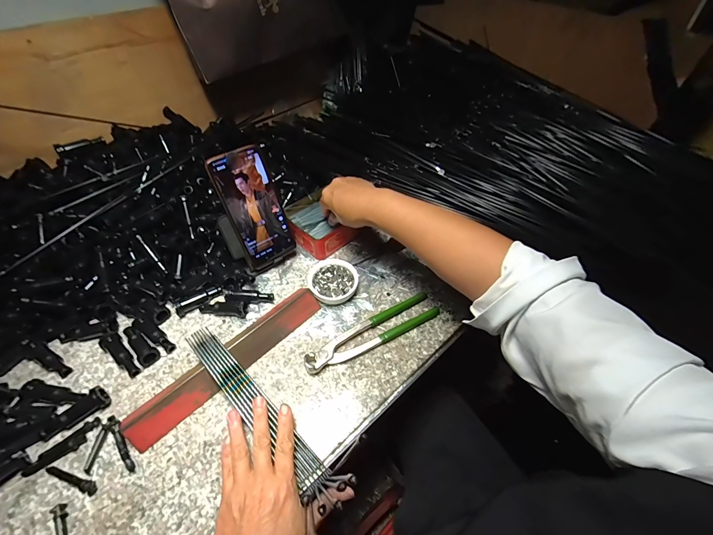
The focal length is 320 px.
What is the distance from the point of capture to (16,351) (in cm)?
41.3

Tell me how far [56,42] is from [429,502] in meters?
0.83

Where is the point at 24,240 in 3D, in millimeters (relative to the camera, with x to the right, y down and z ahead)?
(-498, -41, 480)

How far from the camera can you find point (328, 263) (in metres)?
0.50

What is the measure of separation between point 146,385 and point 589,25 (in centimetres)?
91.6

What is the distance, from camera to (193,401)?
14.95 inches

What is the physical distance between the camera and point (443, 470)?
18.45 inches

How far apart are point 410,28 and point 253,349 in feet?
2.64

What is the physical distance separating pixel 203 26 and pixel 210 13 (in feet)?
0.07

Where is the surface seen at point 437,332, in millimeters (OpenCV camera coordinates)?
(113, 91, 449)

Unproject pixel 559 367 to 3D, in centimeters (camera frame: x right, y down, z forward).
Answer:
(16.8, 8.3, 26.4)

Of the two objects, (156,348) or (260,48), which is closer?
(156,348)

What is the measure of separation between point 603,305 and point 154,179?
0.62 meters

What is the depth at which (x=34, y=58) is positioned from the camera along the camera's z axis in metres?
0.44

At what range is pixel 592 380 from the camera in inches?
9.38

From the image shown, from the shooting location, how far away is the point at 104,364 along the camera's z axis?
16.34 inches

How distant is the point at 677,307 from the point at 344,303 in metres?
0.50

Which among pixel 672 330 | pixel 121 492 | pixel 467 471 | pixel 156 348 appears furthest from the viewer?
pixel 672 330

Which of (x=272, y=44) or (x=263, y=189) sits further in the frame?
(x=272, y=44)

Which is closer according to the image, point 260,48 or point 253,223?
point 253,223

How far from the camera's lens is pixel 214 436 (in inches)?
14.28

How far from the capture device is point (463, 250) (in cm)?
35.2

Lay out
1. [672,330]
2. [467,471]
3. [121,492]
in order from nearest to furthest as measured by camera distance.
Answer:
[121,492] < [467,471] < [672,330]
